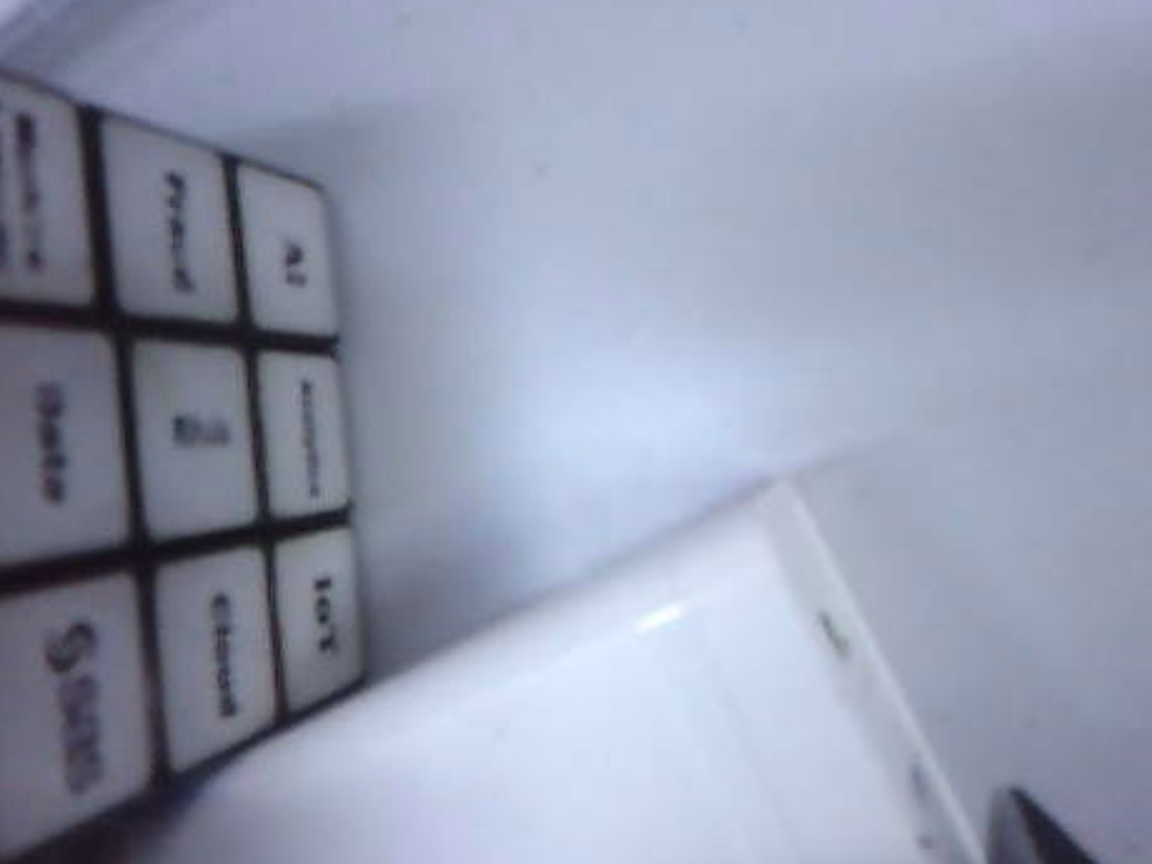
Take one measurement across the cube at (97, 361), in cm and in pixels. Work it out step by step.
Real size ≈ 5.6 cm
Edge pixels: (97, 111), (97, 817)
Size in the image = 817 - 111 = 706 px
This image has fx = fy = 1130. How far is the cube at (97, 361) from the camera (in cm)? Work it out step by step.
Depth = focal length × real size / size in the image = 1130 × 5.6 / 706 = 9.0 cm
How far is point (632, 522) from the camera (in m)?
0.12
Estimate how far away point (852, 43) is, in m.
0.12
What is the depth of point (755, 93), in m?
0.12
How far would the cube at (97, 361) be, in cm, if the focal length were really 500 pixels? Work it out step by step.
Depth = focal length × real size / size in the image = 500 × 5.6 / 706 = 4.0 cm
